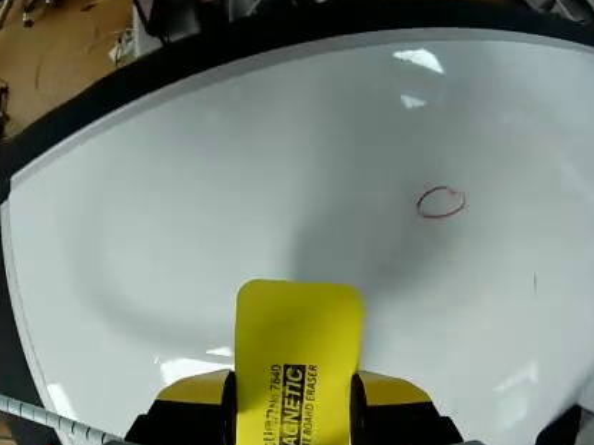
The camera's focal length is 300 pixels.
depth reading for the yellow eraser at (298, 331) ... 4 in
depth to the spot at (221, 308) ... 7 in
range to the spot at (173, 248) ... 8 in
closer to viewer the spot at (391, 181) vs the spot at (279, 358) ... The spot at (279, 358)
